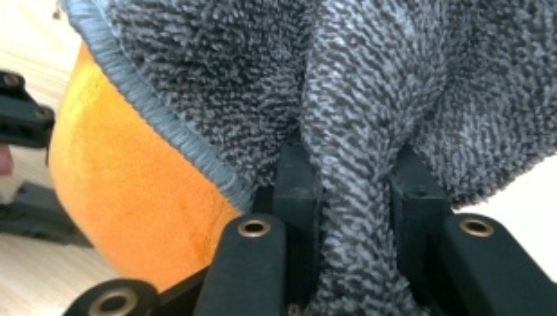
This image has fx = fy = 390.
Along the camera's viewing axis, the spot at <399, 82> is 0.084 meters out.
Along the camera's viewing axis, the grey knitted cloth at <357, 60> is 0.082 meters out.
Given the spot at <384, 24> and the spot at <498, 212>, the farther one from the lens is the spot at <498, 212>.
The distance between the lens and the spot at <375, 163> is 0.081 meters.
